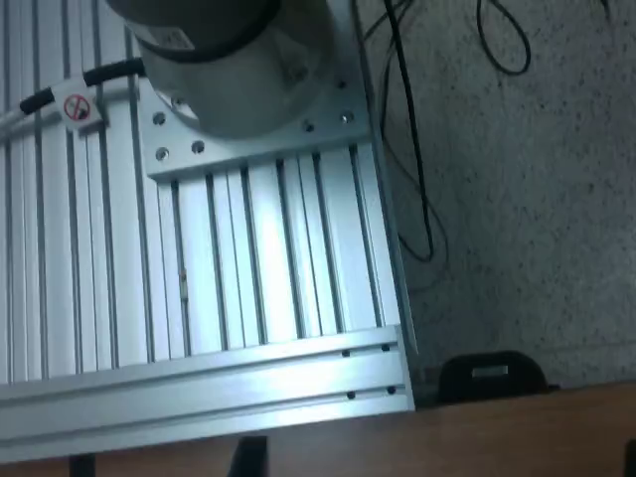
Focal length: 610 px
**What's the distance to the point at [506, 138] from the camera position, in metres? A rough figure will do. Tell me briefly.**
Seen from the camera, the point at [506, 138] lies at a depth of 1.28 metres.

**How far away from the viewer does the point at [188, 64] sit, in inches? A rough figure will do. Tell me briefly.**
The z-distance from the camera to the point at [188, 64] is 16 inches.

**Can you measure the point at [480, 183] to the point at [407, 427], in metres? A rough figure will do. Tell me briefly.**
Straight-line distance, the point at [480, 183] to the point at [407, 427]: 0.87 metres.

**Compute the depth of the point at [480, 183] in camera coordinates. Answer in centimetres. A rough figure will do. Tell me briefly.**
Relative to the camera, the point at [480, 183] sits at a depth of 127 centimetres.

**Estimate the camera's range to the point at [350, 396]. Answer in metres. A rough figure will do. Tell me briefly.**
From the viewpoint of this photo, the point at [350, 396] is 0.46 metres away.

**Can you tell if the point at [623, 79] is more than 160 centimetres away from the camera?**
No.

